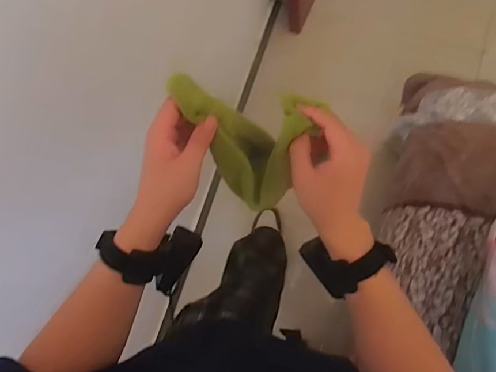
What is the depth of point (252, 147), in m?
0.386
